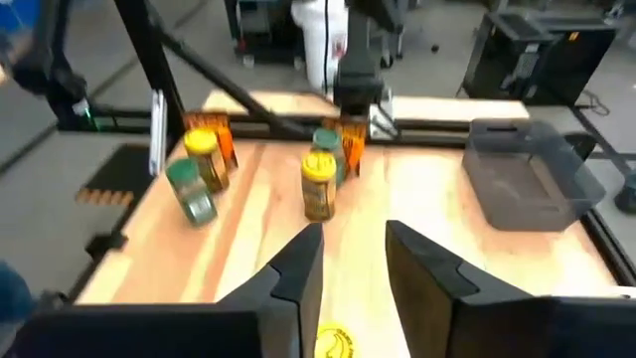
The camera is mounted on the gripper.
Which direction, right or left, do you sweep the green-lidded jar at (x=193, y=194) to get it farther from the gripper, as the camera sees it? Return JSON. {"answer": "left"}
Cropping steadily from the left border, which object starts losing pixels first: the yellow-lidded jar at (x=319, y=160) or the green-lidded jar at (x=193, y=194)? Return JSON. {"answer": "the green-lidded jar"}
